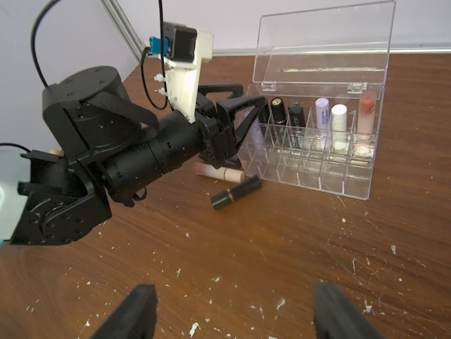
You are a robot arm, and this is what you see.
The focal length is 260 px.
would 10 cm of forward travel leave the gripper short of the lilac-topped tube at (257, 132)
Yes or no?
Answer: Yes
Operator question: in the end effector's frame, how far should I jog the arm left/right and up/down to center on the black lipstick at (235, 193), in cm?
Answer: 1.6 cm right and 14.3 cm down
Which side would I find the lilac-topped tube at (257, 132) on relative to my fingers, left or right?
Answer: Right
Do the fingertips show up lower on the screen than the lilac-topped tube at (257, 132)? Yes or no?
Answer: Yes
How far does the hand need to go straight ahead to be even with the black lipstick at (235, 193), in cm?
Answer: 26.2 cm
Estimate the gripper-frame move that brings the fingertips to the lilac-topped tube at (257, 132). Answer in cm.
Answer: 4.9 cm right, 6.5 cm down and 29.4 cm forward
